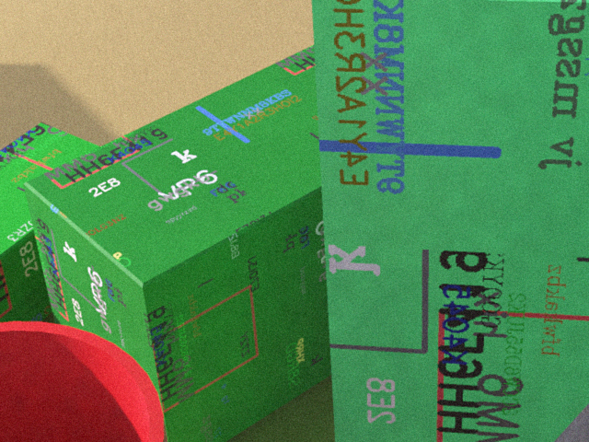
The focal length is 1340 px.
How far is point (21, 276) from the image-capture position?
1.465ft

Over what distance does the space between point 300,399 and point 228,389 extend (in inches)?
1.33

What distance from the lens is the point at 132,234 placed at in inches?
14.83

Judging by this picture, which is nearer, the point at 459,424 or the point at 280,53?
the point at 459,424

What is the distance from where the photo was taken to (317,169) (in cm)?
39.6

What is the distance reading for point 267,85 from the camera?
0.433 meters

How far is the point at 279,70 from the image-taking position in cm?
44.0

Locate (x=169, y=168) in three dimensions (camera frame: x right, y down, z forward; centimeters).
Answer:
(-3.7, -1.6, 40.0)

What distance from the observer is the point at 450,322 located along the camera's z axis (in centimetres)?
26.0

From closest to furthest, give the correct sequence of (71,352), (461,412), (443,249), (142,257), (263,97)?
(443,249) → (461,412) → (71,352) → (142,257) → (263,97)

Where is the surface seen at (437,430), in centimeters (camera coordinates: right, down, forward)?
(3.0, 4.4, 28.0)

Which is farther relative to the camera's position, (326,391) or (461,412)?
(326,391)

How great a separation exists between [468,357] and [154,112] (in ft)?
1.053

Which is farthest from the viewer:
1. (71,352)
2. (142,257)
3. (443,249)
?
(142,257)

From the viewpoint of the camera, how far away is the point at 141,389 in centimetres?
28.6

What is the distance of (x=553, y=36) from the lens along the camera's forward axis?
0.217 meters

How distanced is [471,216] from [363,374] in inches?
1.85

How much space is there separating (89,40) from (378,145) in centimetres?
39.9

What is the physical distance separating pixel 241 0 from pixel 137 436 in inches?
14.33

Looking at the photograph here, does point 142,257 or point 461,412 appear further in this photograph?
point 142,257

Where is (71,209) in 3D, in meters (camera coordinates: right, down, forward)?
(-0.065, -0.003, 0.387)

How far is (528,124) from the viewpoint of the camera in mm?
229

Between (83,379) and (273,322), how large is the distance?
0.346 feet
